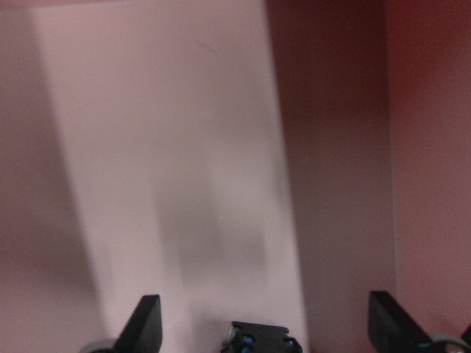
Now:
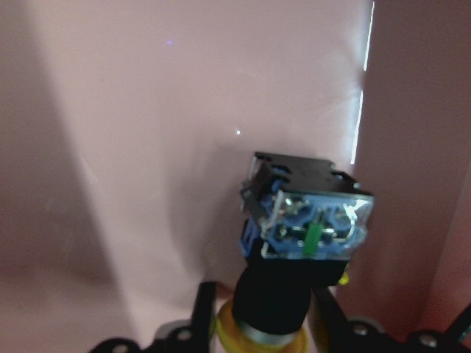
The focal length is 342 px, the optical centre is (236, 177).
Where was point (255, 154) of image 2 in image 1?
[232, 323]
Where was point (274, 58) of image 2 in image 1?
[238, 260]
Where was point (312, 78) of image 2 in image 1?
[265, 268]
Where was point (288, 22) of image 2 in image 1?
[245, 239]
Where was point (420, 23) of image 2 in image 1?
[330, 229]
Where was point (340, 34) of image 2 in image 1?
[279, 242]
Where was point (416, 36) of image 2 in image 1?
[330, 236]
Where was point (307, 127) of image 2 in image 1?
[267, 299]
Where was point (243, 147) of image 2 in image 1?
[224, 316]
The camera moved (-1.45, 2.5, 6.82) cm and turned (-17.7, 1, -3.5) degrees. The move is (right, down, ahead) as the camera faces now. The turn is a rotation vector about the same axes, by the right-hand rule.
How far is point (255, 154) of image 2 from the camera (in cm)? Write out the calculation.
In image 1: (232, 323)
Lens distortion: small
With the camera's turn undone = (232, 323) rotated by (17.7, -1, 3.5) degrees = (221, 209)
Shift in y = 209 - 154 = 55 px
Pixels from centre = 209 - 177 = 32 px
Depth = (focal length × move down - pixels from centre × move ahead) / shift = (342 × 2.5 - 32 × 6.82) / 55 = (855 - 218.24) / 55 = 636.76 / 55 = 11.6 cm
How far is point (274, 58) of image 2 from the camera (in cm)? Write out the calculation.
In image 1: (238, 260)
Lens distortion: small
With the camera's turn undone = (238, 260) rotated by (17.7, -1, 3.5) degrees = (230, 153)
Shift in y = 153 - 58 = 95 px
Pixels from centre = 153 - 177 = -24 px
Depth = (focal length × move down - pixels from centre × move ahead) / shift = (342 × 2.5 - (-24) × 6.82) / 95 = (855 - (-163.68)) / 95 = 1018.68 / 95 = 10.7 cm
